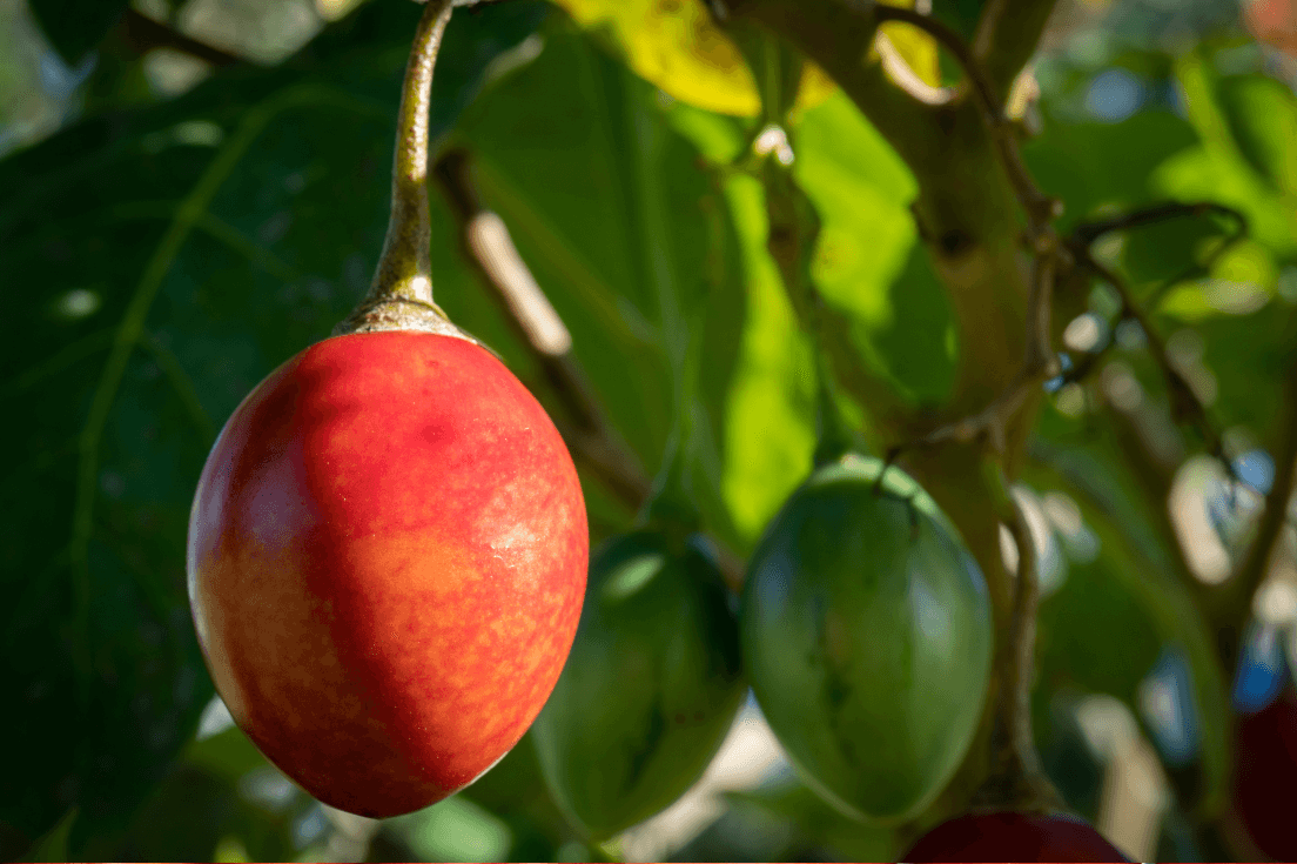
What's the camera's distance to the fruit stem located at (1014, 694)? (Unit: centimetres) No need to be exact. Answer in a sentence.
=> The range from the camera to the fruit stem located at (1014, 694) is 29 cm.
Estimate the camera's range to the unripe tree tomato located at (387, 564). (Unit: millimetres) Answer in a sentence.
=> The depth of the unripe tree tomato located at (387, 564) is 219 mm.
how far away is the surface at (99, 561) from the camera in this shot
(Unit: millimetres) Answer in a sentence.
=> Looking through the camera, the surface at (99, 561) is about 294 mm away.
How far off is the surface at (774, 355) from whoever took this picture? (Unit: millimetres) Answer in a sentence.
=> Relative to the camera, the surface at (774, 355) sits at a depth of 422 mm.
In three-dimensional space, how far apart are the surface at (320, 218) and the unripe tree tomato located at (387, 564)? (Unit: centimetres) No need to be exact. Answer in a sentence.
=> The 3D distance between the surface at (320, 218) and the unripe tree tomato located at (387, 564) comes to 11 cm.
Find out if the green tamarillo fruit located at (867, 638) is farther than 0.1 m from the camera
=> Yes.
